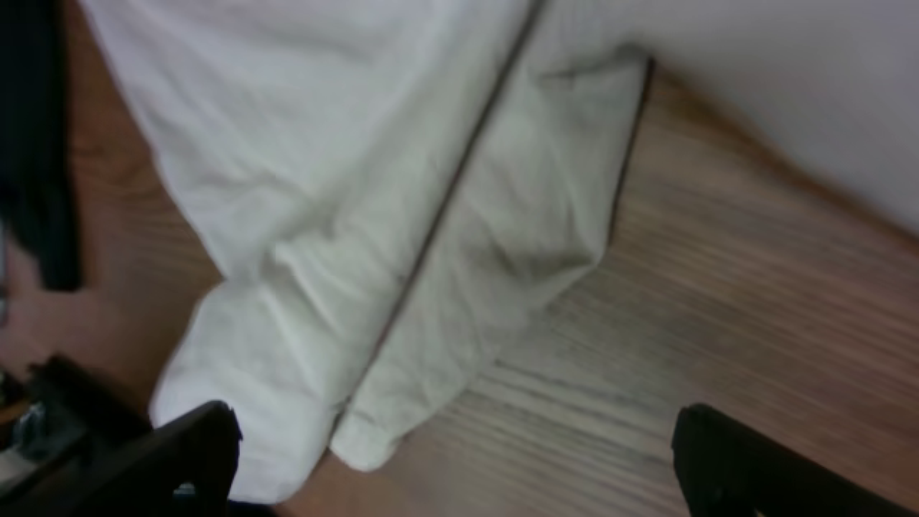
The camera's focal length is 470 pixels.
Relative to the hand, does the black garment at (36, 201) fall on the left or right?
Left.
In the approach direction, what's the distance between the fingertips and the black garment at (36, 201), in metres?
0.249 meters.
